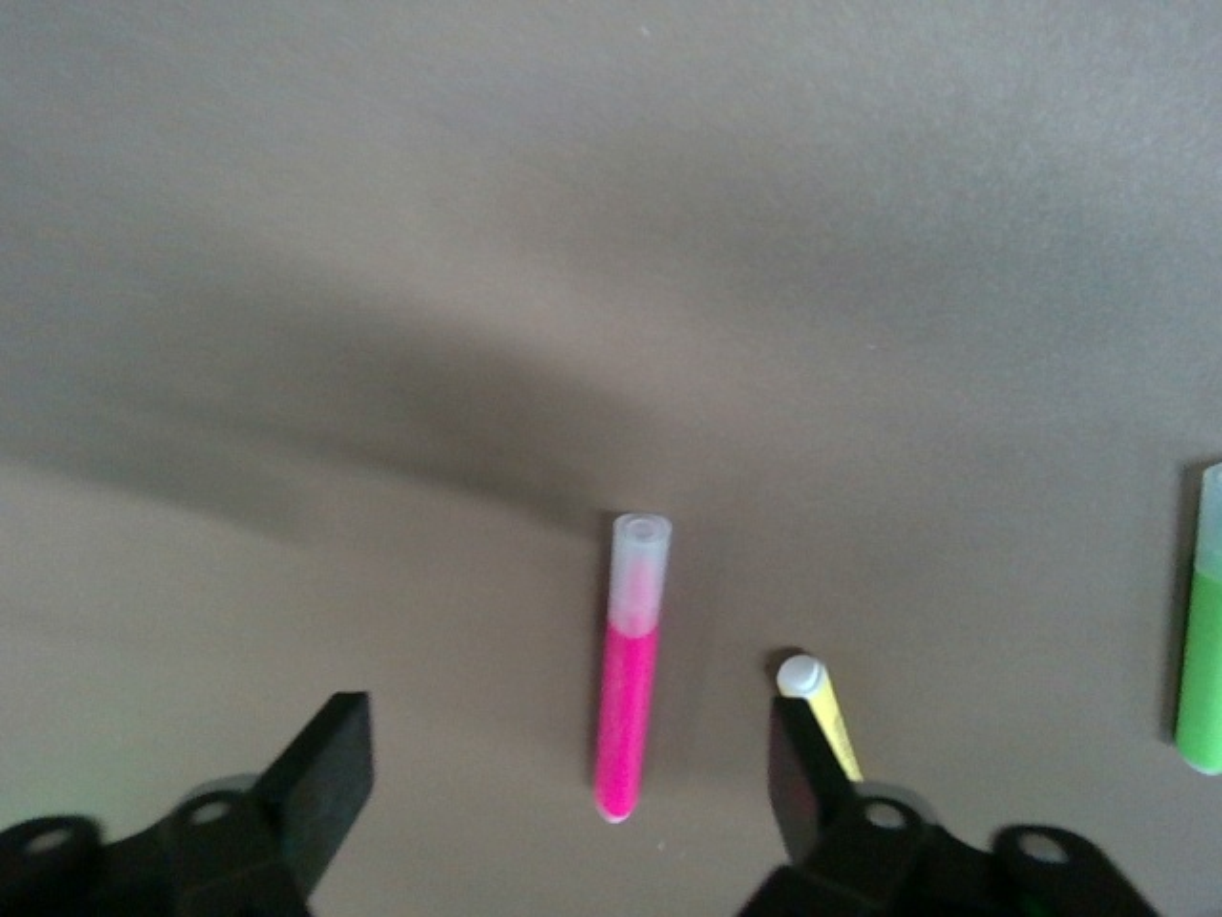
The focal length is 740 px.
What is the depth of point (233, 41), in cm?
14.8
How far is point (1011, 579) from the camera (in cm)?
22.7
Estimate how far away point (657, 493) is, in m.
0.209
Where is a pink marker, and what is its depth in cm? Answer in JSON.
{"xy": [642, 535], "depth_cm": 21.1}
